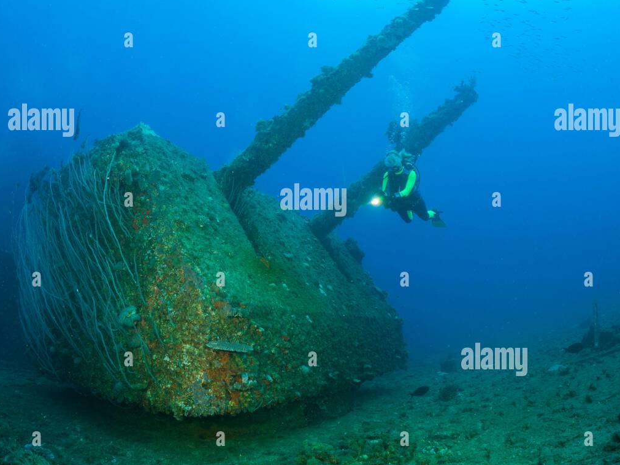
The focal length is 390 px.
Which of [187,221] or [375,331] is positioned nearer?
[187,221]

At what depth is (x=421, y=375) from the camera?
10849mm

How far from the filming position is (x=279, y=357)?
17.2ft

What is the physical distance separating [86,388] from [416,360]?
15.6 m

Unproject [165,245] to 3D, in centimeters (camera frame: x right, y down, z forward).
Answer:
(-197, 18, 531)

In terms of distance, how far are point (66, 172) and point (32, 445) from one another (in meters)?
4.33

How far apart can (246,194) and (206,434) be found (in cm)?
496

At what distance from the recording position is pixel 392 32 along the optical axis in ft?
29.0

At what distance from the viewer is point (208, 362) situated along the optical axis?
4.66m

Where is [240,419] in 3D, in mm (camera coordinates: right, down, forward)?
(-881, 2374, 4973)

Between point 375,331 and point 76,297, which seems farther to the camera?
point 375,331

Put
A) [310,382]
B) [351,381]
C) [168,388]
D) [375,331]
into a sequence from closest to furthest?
[168,388]
[310,382]
[351,381]
[375,331]

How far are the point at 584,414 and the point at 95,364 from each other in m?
6.18

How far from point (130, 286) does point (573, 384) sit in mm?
6873

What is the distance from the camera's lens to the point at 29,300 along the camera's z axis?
600 cm

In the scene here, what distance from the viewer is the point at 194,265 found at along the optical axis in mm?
5174

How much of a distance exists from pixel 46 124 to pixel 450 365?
1254 cm

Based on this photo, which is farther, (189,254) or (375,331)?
(375,331)

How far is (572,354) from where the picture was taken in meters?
9.39

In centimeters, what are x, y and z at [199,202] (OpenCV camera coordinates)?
(-181, -49, 637)

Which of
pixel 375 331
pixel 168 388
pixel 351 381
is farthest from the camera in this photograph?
pixel 375 331

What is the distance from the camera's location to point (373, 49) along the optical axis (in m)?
8.54

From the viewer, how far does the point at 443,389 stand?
727 cm
